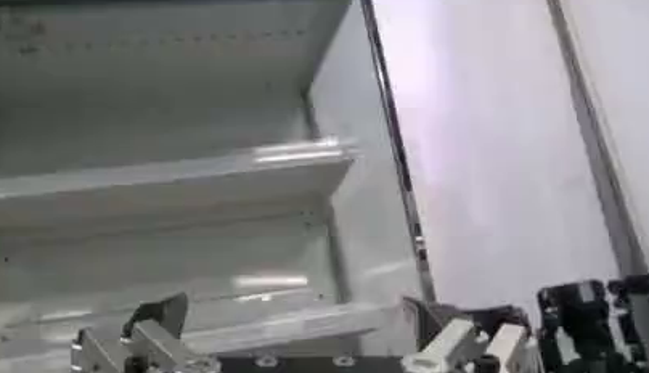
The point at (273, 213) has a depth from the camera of 1.46 metres.
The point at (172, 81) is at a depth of 1.45 metres.
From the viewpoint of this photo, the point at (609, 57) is 2.17 metres away.
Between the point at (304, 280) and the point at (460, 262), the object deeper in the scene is the point at (460, 262).
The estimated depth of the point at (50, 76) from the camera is 1.31 metres.
